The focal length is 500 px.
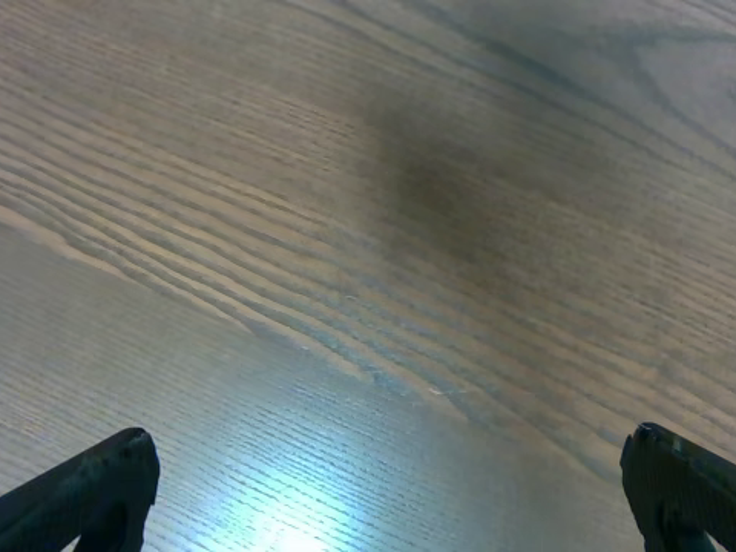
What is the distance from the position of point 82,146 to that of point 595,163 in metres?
0.322

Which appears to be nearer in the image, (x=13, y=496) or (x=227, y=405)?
(x=13, y=496)

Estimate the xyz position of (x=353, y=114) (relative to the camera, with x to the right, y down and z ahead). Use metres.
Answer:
(-0.009, -0.102, 0.315)

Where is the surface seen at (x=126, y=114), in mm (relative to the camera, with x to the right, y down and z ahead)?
(-152, -102, 321)

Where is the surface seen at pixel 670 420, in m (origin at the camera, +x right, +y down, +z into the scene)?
(0.178, 0.085, 0.282)

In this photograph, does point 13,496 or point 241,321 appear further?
point 241,321

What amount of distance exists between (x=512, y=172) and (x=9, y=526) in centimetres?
29.3

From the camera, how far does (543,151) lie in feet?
1.005

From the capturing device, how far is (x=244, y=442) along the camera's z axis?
29.0 centimetres

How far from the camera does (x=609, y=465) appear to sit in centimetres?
28.0

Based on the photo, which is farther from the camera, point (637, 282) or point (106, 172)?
point (106, 172)

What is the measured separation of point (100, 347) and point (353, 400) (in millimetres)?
153

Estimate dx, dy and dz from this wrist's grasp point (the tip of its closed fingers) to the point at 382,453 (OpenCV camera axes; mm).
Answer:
(5, 68, 191)

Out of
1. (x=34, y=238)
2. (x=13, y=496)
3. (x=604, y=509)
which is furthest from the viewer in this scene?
(x=34, y=238)

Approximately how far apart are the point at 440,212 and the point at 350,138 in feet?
0.240

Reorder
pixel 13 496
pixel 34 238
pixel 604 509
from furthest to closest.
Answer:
pixel 34 238 > pixel 604 509 > pixel 13 496

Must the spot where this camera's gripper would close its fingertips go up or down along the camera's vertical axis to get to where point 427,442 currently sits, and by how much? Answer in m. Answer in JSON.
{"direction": "down", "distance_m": 0.062}

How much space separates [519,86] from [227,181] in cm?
19.3

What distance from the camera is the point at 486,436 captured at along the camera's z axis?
0.285 m

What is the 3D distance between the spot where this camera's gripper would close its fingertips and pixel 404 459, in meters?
0.204

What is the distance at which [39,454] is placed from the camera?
294 mm

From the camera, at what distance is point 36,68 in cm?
32.8

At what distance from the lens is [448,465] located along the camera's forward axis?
0.931 feet

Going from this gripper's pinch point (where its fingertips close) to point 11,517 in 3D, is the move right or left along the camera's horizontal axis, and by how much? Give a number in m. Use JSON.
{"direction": "left", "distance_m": 0.049}

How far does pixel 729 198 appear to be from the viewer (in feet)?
0.976

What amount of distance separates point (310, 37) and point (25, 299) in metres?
0.239

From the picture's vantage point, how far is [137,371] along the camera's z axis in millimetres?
298
